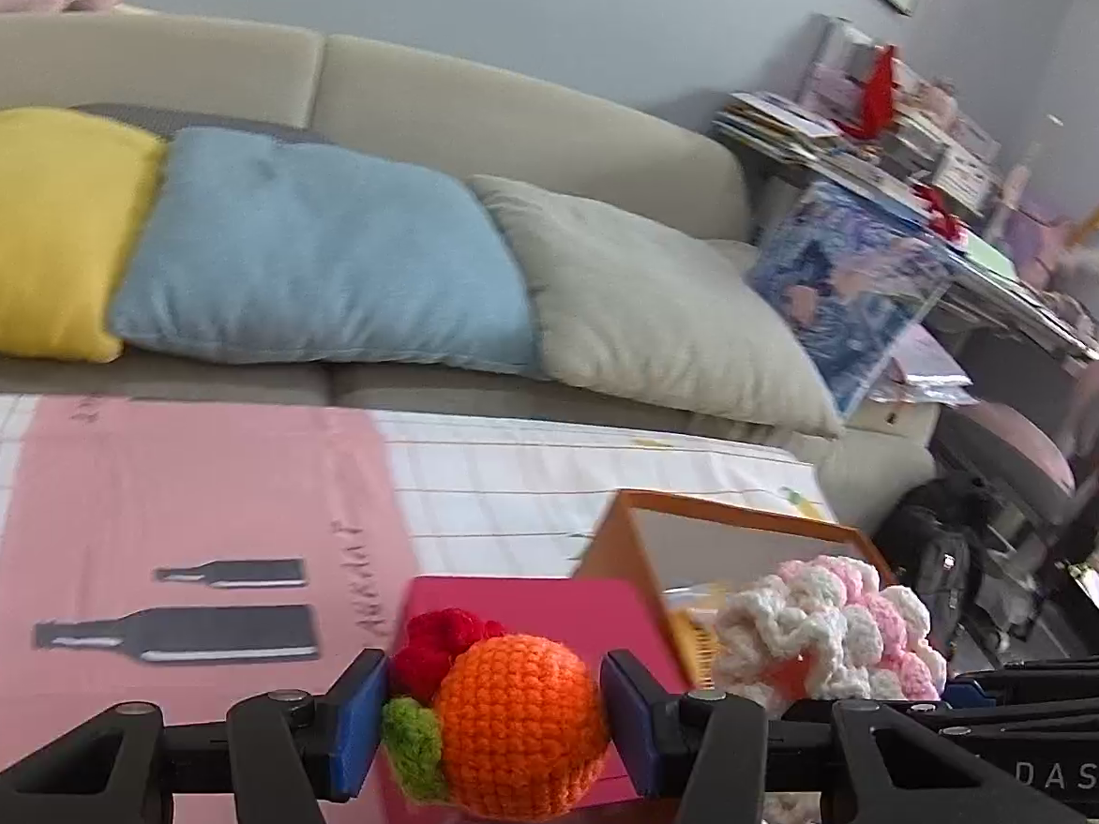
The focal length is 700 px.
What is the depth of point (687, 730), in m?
0.101
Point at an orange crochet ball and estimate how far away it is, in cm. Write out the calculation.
Location: (519, 705)
Opposite edges: (443, 739), (604, 715)
Size in the image = sqrt((604 - 443)^2 + (739 - 715)^2) = 163 px
True size ≈ 3.0 cm
Distance = focal length * true size / size in the image = 700 * 3.0 / 163 = 12.9 cm
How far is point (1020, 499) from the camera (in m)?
1.330
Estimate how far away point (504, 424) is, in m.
0.645
